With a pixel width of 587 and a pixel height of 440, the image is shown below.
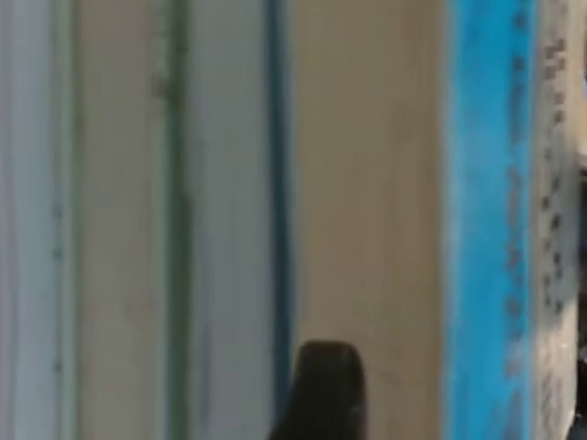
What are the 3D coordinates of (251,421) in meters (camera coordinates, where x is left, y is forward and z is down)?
(0.008, 0.198, 0.038)

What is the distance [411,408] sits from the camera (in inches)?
6.31

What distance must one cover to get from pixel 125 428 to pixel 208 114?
6.2cm

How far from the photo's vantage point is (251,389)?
0.20 metres

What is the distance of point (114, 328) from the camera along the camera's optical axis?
19.8 cm

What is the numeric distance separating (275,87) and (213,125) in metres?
0.01

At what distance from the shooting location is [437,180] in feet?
0.52

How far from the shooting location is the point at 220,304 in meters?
0.20

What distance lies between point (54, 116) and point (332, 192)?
63 mm

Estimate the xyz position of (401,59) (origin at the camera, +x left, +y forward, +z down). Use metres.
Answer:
(-0.016, 0.156, -0.024)

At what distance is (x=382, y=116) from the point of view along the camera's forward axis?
0.517ft

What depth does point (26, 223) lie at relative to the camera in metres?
0.19

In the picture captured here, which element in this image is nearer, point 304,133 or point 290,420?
point 290,420

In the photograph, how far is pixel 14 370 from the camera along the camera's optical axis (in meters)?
0.19

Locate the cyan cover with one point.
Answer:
(487, 171)

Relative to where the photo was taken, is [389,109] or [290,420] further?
[389,109]
